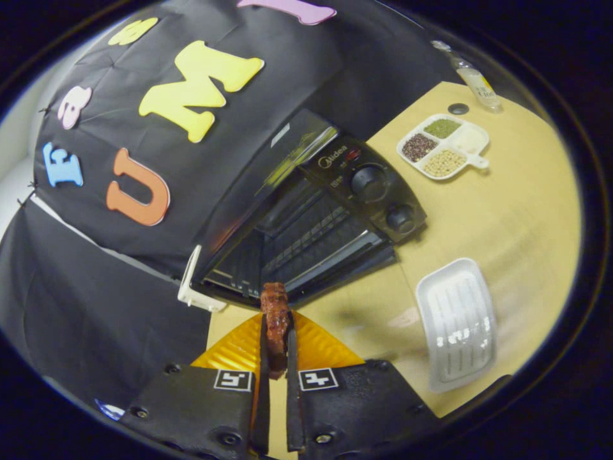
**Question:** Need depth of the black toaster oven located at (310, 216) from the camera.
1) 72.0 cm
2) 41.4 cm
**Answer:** 2

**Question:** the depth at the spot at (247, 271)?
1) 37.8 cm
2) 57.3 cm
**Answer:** 1

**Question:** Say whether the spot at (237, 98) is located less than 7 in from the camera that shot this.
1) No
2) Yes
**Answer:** 1

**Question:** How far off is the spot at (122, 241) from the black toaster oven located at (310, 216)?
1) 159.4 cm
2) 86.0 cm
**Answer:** 2

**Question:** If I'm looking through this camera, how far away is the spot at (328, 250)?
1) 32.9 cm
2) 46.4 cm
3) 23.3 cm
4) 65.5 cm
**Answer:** 1

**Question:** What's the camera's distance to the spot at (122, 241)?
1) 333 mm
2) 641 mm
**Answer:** 2

